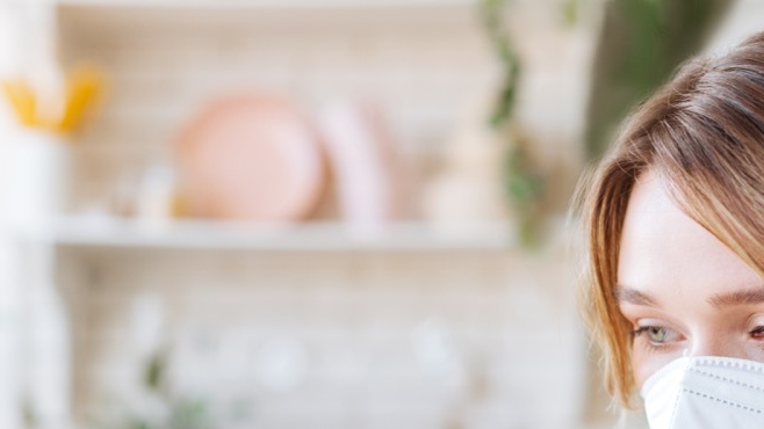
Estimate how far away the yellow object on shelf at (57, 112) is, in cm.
397.8
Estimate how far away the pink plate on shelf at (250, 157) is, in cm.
415.5
